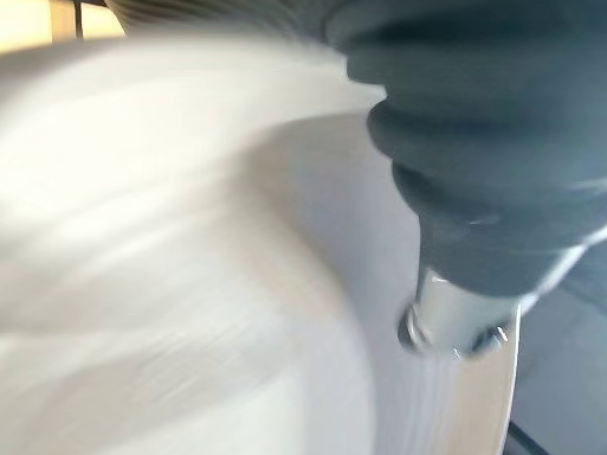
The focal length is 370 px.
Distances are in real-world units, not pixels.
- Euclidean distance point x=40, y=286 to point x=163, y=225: 3.3 centimetres
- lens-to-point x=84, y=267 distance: 9.3 centimetres
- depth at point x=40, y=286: 8.8 centimetres
